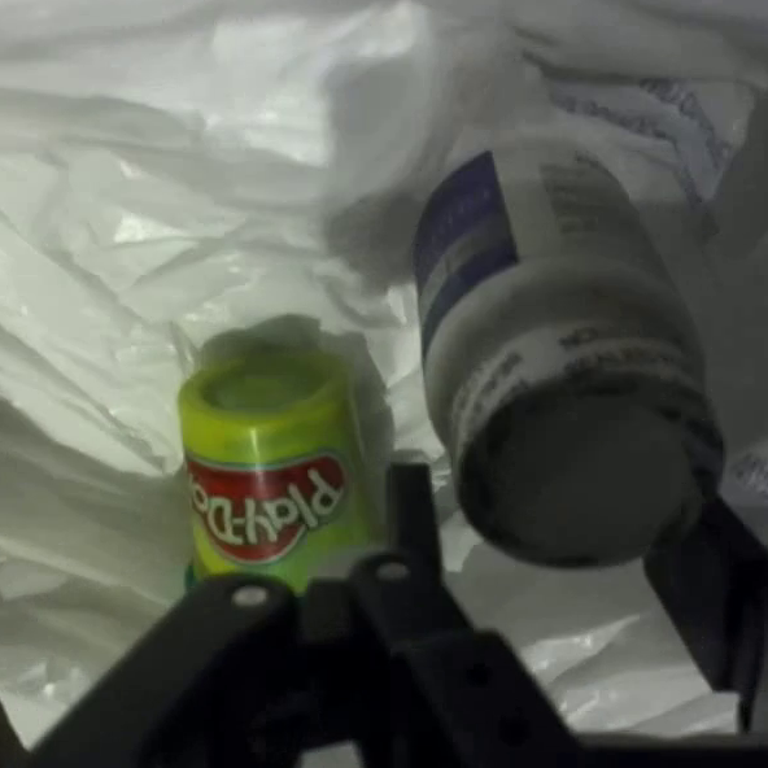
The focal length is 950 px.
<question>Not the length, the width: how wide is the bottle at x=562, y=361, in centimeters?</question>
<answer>4.2 cm</answer>
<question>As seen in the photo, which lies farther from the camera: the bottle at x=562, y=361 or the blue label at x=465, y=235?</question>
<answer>the blue label</answer>
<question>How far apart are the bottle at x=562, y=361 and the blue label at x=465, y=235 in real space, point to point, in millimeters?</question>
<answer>41 mm</answer>
